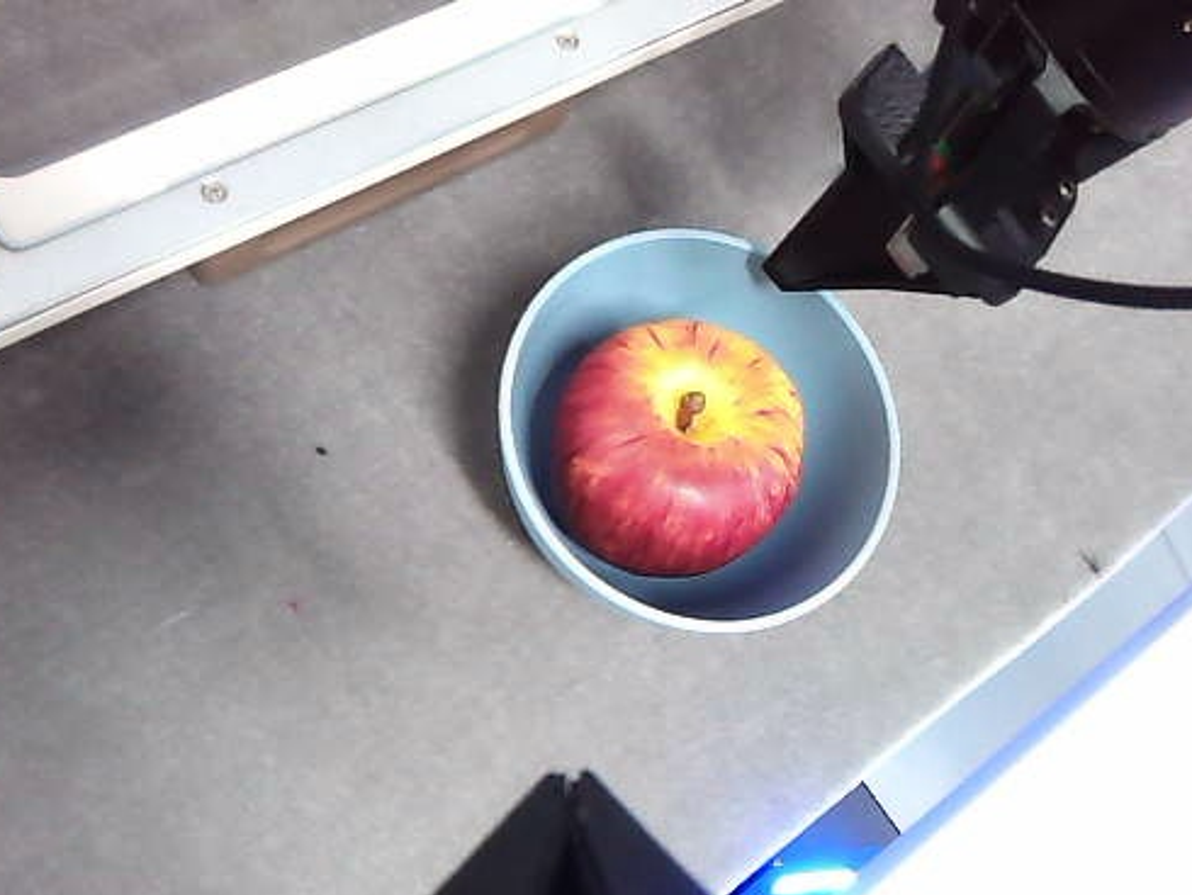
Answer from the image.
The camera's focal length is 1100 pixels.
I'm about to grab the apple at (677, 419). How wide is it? The apple at (677, 419): about 6.9 centimetres.
